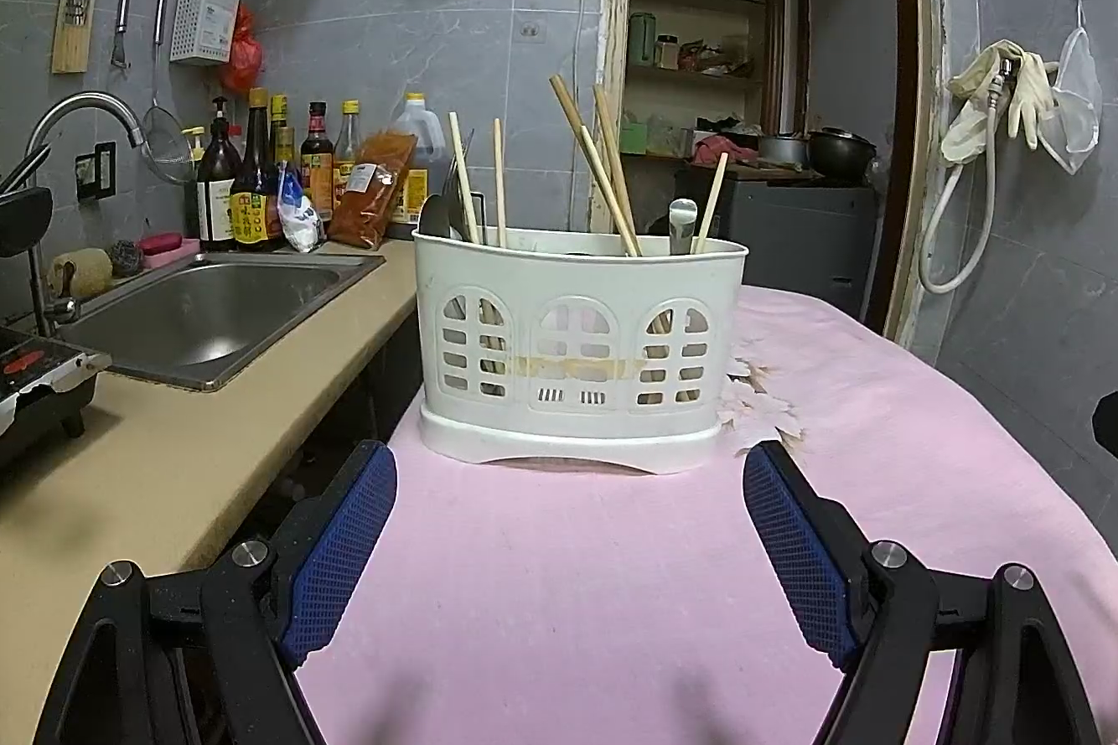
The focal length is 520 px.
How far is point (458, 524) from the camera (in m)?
0.23
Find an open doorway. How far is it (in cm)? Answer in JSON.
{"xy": [763, 80], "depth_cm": 196.3}
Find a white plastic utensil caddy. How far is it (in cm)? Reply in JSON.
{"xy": [579, 349], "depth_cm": 26.3}
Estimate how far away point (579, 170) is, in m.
0.91
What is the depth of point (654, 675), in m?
0.15
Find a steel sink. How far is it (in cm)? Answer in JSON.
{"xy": [210, 315], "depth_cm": 66.3}
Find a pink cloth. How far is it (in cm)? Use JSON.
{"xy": [579, 583], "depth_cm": 20.0}
